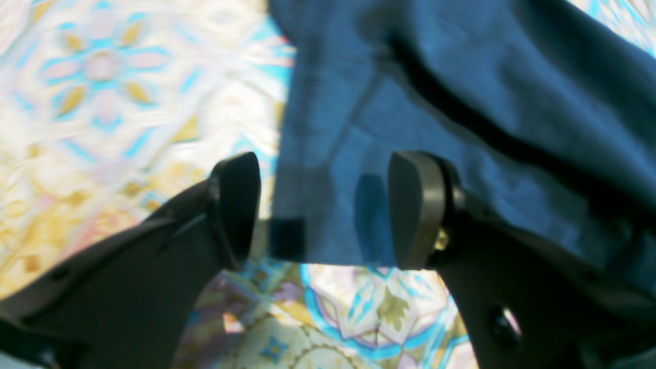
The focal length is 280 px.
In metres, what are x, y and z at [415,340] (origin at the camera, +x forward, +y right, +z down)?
(0.141, 0.042, 0.078)

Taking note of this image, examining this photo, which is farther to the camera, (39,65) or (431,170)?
(39,65)

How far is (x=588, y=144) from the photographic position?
14.8 centimetres

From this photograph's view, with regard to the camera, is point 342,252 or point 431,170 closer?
point 431,170

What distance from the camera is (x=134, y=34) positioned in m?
0.147

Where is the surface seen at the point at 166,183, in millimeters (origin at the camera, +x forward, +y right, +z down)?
(137, -82, -2)

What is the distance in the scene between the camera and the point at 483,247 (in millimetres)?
73

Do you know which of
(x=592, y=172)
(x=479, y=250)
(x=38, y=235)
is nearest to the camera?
(x=479, y=250)

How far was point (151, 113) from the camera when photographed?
0.464ft

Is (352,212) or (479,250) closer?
(479,250)

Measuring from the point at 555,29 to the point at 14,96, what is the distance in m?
0.301

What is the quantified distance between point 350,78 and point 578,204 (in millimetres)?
149

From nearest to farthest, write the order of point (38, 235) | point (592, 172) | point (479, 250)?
1. point (479, 250)
2. point (38, 235)
3. point (592, 172)

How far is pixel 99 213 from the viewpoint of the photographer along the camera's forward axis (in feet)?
0.426

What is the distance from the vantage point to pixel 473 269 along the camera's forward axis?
7.7 centimetres

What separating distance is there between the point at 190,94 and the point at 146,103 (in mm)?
22

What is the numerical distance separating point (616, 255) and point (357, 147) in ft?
0.519

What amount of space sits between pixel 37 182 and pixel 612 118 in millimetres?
307

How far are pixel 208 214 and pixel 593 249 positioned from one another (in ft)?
0.657

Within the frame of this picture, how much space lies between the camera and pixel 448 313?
146 mm

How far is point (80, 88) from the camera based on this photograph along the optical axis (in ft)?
0.453

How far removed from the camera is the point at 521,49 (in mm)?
163

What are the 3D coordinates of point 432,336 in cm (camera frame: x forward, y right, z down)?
(14.3, 5.1, 7.7)
